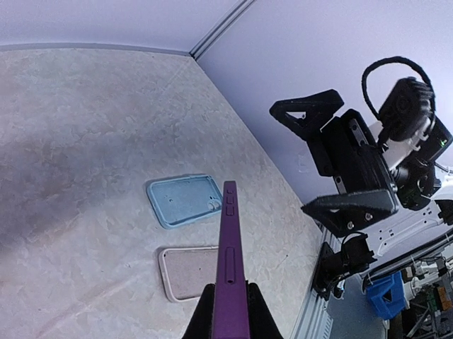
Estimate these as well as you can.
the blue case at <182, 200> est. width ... 7.9 cm
